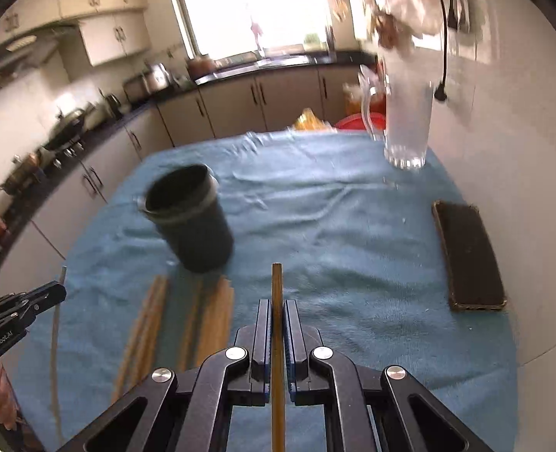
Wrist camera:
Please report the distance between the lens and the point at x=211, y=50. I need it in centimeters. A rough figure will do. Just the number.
157
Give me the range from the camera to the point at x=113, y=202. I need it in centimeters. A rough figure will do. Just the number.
45
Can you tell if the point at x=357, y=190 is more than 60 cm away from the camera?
No.
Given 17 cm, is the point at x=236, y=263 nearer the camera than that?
No.
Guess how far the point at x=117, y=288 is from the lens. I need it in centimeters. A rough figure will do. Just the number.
27
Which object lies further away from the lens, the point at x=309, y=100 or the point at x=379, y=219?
point at x=309, y=100
